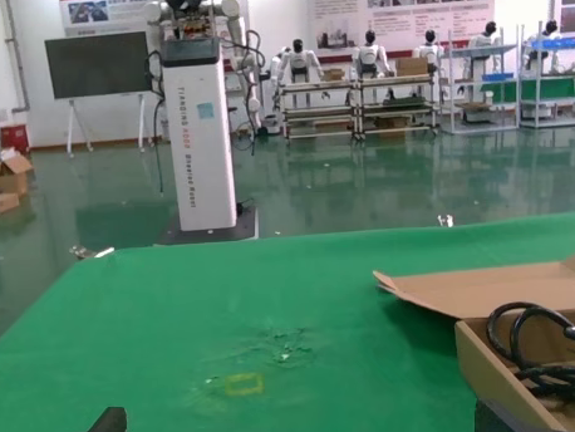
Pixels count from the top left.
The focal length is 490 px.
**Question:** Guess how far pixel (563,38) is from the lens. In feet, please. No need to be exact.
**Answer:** Estimated at 19 feet.

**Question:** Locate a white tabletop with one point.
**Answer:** I'd need a view that shows the white tabletop, and this one doesn't.

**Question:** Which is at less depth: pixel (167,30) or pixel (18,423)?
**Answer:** pixel (18,423)

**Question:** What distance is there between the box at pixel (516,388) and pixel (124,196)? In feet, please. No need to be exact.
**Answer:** About 14 feet apart.

